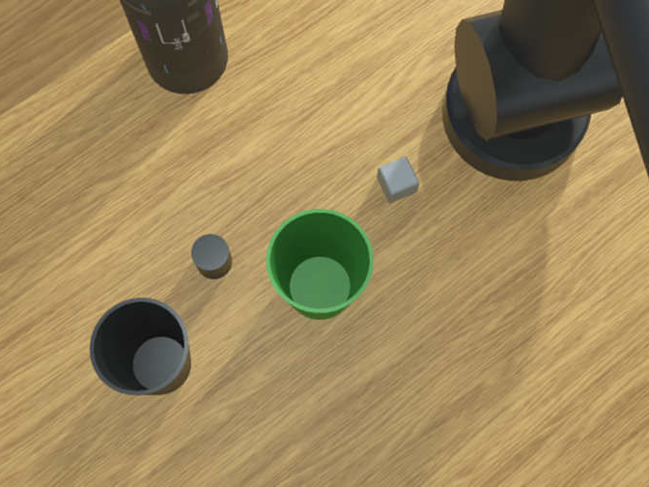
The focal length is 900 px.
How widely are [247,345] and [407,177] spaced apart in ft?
0.65

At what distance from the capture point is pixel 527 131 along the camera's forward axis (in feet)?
2.47

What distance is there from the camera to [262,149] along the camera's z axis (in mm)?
802

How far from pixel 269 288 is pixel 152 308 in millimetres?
120

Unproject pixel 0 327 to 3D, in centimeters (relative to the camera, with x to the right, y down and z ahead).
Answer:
(-27.2, 7.0, 75.7)

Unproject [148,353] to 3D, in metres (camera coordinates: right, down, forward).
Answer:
(-0.147, 0.091, 0.747)

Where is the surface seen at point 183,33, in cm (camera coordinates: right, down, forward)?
(-11.3, -16.7, 71.5)

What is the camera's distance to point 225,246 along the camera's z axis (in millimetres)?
744

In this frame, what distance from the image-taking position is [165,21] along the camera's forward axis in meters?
0.69

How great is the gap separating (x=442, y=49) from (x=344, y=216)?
0.761 ft

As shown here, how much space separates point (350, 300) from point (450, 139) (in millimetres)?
205

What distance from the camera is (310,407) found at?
0.74 meters

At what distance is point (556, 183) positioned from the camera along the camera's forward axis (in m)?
0.80

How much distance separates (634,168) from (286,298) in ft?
1.14

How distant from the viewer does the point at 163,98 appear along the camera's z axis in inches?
32.11

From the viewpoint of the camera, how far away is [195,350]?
2.468 feet

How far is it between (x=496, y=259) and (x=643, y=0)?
339mm

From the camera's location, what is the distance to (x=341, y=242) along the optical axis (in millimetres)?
730
